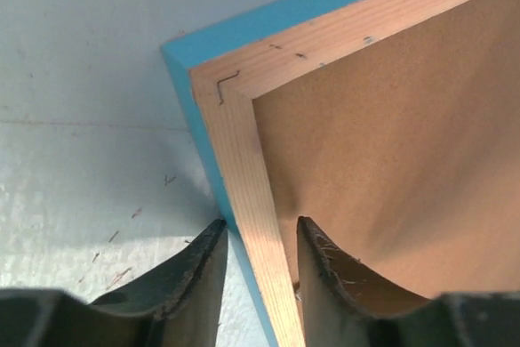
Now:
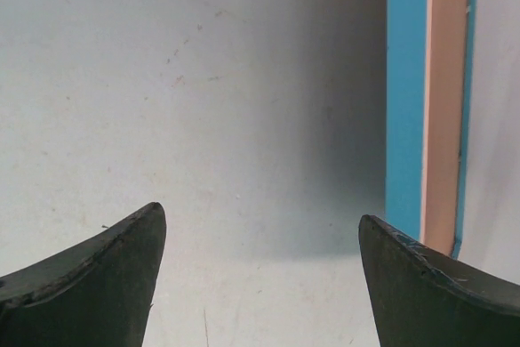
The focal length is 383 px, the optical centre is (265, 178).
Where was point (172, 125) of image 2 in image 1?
hidden
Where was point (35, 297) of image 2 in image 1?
on the gripper
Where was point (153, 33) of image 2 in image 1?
[54, 220]
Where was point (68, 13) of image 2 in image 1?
out of view
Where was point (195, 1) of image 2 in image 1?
[159, 131]
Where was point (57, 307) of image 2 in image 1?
on the gripper
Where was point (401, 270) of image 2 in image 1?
on the gripper
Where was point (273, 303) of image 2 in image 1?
out of view
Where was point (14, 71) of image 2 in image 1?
out of view
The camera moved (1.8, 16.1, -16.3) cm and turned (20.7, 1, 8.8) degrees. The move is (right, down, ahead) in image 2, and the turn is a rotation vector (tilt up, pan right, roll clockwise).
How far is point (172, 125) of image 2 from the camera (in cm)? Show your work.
In image 1: hidden, so can't triangulate
Depth: about 28.1 cm
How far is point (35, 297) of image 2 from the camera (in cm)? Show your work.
In image 1: it moves with the camera, so can't triangulate
Depth: about 7.0 cm
